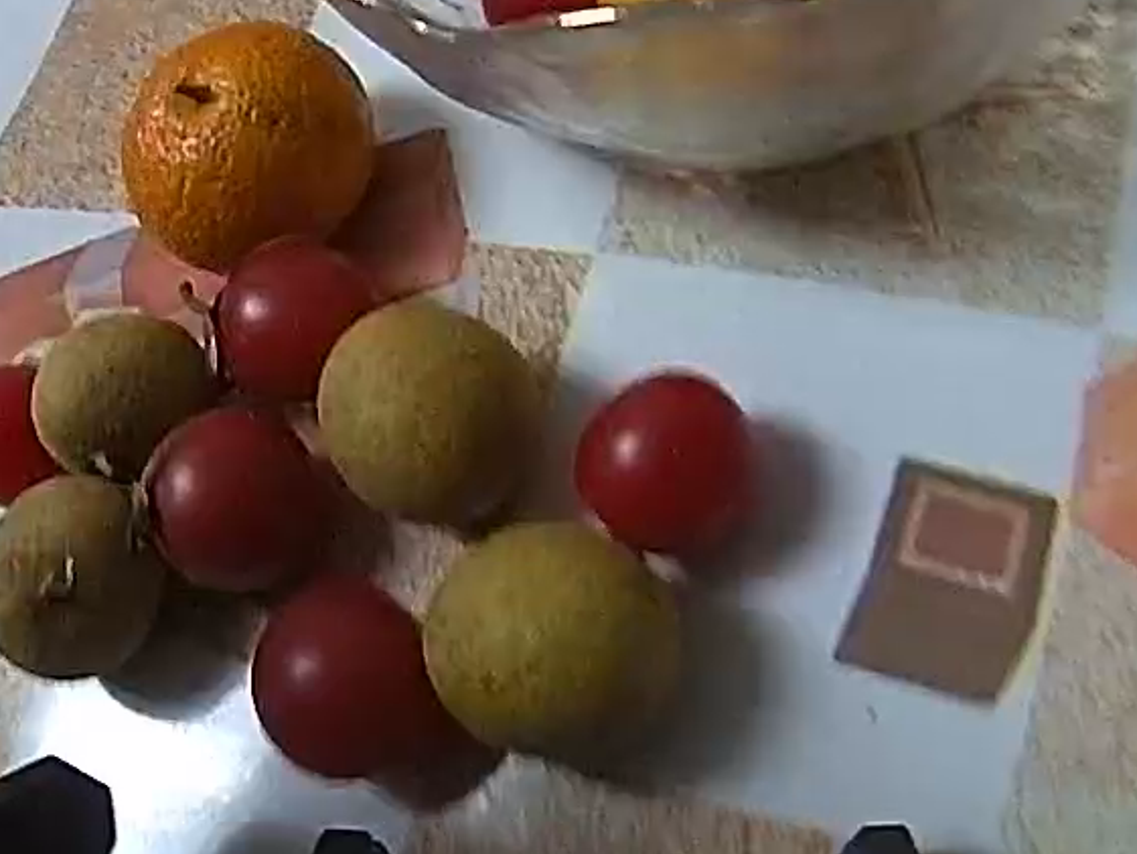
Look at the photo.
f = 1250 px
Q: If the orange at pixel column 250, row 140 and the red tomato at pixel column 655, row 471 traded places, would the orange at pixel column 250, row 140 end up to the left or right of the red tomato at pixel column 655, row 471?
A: right
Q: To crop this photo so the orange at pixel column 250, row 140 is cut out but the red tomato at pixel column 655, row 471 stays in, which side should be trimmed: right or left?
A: left
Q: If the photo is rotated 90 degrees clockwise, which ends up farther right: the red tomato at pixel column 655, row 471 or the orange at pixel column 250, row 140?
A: the orange
